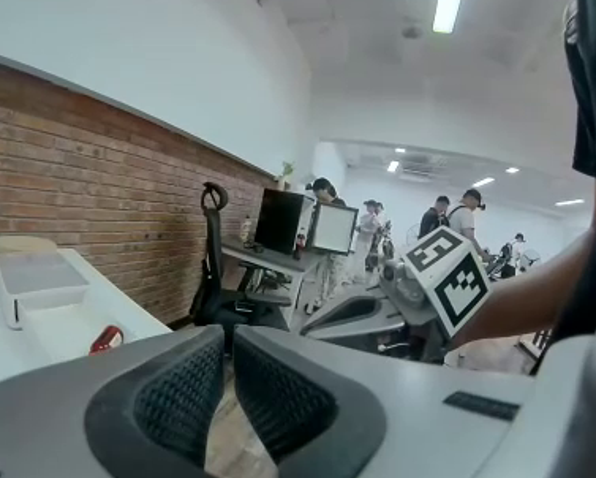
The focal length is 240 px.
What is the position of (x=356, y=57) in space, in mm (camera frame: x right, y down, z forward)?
(905, -2307, 2699)

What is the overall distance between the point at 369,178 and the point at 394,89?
8.340 ft

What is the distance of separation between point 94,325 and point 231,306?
1107 millimetres

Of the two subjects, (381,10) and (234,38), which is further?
(381,10)

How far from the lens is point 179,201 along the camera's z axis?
1.40m

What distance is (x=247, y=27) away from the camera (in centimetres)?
140.9

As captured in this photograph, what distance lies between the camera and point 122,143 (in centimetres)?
88.7

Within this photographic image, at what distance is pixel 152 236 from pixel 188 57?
108.7cm

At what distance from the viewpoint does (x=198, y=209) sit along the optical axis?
5.287ft

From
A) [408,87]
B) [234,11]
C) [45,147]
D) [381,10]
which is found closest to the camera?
[45,147]

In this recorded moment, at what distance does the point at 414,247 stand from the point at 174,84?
1296 mm

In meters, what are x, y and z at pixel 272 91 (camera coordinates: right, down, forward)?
(-0.179, -1.409, 2.031)

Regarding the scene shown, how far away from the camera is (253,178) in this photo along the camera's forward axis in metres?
2.32

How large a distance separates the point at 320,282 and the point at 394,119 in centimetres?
219.3

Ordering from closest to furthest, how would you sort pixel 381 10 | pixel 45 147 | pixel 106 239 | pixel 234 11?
1. pixel 45 147
2. pixel 106 239
3. pixel 234 11
4. pixel 381 10

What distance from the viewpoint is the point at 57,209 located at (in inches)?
26.12

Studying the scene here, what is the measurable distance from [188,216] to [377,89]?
287.3 cm

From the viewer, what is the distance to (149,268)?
4.187 ft

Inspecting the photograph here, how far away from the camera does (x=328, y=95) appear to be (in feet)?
9.83

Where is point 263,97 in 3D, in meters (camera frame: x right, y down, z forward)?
(-0.255, -1.256, 1.893)

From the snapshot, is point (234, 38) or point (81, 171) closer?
point (81, 171)

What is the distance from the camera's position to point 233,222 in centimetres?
213.0

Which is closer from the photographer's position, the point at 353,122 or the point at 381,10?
the point at 381,10
